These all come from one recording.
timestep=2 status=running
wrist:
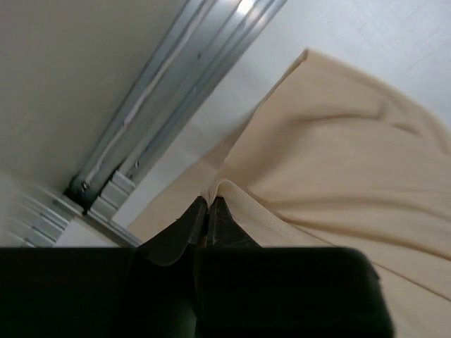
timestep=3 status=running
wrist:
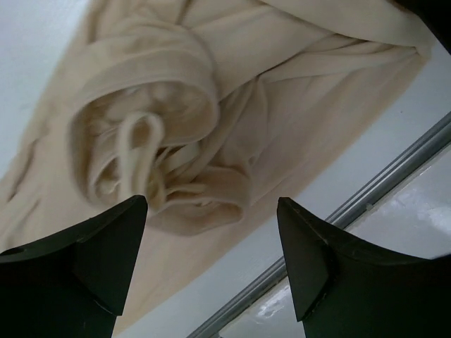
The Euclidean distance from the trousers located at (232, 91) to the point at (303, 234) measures 155 mm.
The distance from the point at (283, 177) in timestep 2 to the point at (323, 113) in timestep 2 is 62 mm.
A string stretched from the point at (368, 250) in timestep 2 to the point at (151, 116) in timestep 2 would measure 249 mm.
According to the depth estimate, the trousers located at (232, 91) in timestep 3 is 227 mm from the camera.
